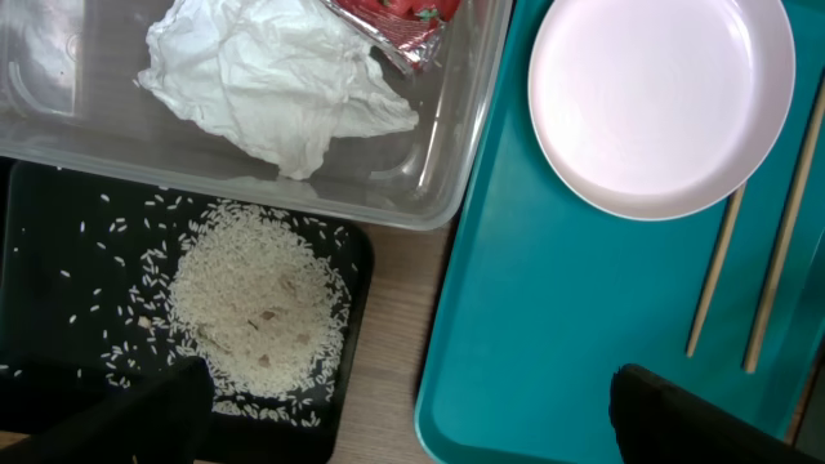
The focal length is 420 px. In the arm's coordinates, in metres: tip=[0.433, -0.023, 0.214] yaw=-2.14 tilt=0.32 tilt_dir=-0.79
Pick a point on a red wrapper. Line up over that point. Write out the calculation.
Red wrapper: pixel (402, 23)
Spot straight below the gripper: (391, 237)
Offset right in the image ≈ 0.006 m
Offset up in the image ≈ 0.138 m
Image right, in the arm's axes = (cos(yaw), sin(yaw)) = (cos(-2.14), sin(-2.14)) = (-0.539, -0.842)
Image up, in the arm's axes = (-sin(yaw), cos(yaw)) = (0.842, -0.539)
Move = offset right · image right + offset up · image up = 0.006 · (-0.539, -0.842) + 0.138 · (0.842, -0.539) = (0.113, -0.079) m
Goal = tip + move = (0.433, -0.023) + (0.113, -0.079) = (0.546, -0.102) m
Length of the move = √(0.113² + (-0.079)²) = 0.138 m
Lined up already (within 0.02 m)? 0.138 ≥ 0.02, so no
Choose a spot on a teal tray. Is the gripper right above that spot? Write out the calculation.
Teal tray: pixel (574, 281)
Spot straight below the gripper: (391, 237)
Offset right in the image ≈ 0.142 m
Offset up in the image ≈ -0.034 m
Image right, in the arm's axes = (cos(yaw), sin(yaw)) = (cos(-2.14), sin(-2.14)) = (-0.539, -0.842)
Image up, in the arm's axes = (-sin(yaw), cos(yaw)) = (0.842, -0.539)
Move = offset right · image right + offset up · image up = 0.142 · (-0.539, -0.842) + (-0.034) · (0.842, -0.539) = (-0.105, -0.101) m
Goal = tip + move = (0.433, -0.023) + (-0.105, -0.101) = (0.328, -0.124) m
Length of the move = √((-0.105)² + (-0.101)²) = 0.146 m
Lined up (within 0.02 m)? 0.146 ≥ 0.02, so no
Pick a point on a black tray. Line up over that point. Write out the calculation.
Black tray: pixel (49, 347)
Spot straight below the gripper: (391, 237)
Offset right in the image ≈ -0.254 m
Offset up in the image ≈ -0.082 m
Image right, in the arm's axes = (cos(yaw), sin(yaw)) = (cos(-2.14), sin(-2.14)) = (-0.539, -0.842)
Image up, in the arm's axes = (-sin(yaw), cos(yaw)) = (0.842, -0.539)
Move = offset right · image right + offset up · image up = -0.254 · (-0.539, -0.842) + (-0.082) · (0.842, -0.539) = (0.068, 0.258) m
Goal = tip + move = (0.433, -0.023) + (0.068, 0.258) = (0.501, 0.235) m
Length of the move = √(0.068² + 0.258²) = 0.267 m
Lined up already (within 0.02 m)? 0.267 ≥ 0.02, so no
